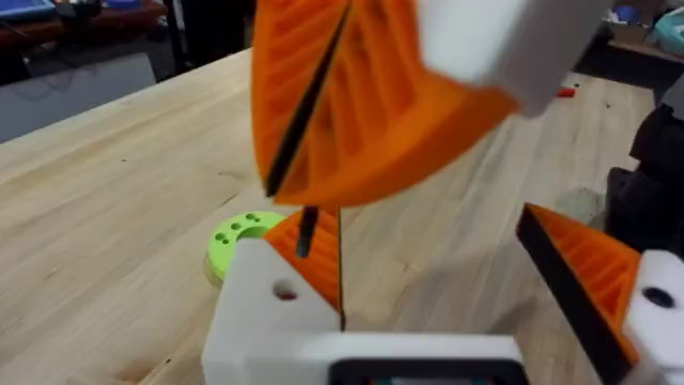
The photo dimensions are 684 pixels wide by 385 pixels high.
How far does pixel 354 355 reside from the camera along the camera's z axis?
0.080 meters

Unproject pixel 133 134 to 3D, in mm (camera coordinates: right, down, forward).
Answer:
(-287, -87, 543)

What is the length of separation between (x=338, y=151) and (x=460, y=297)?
293 mm

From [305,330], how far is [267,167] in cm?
5.6

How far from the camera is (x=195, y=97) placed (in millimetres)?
640

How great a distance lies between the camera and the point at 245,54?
811 millimetres

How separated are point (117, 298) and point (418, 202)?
322 millimetres

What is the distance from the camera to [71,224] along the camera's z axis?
1.315 ft

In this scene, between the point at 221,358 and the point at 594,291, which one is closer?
the point at 221,358

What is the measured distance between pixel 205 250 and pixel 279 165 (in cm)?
29.0

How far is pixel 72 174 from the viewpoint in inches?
18.28

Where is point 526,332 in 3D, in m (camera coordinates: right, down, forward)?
(0.160, 0.116, 0.332)

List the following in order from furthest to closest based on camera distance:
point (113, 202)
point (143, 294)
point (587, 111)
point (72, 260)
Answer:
1. point (587, 111)
2. point (113, 202)
3. point (72, 260)
4. point (143, 294)

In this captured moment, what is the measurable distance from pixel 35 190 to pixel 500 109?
51.6 cm

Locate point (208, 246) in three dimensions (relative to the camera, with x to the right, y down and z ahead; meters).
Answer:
(-0.121, 0.047, 0.362)

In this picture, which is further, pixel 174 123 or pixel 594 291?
pixel 174 123

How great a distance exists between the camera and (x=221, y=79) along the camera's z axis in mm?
703

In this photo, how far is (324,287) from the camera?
0.116 meters

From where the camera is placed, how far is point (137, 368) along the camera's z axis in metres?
0.289

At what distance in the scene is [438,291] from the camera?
0.361 meters

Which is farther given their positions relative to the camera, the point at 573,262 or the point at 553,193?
the point at 553,193

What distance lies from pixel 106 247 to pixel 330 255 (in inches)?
12.72

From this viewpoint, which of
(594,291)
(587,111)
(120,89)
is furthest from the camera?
(120,89)
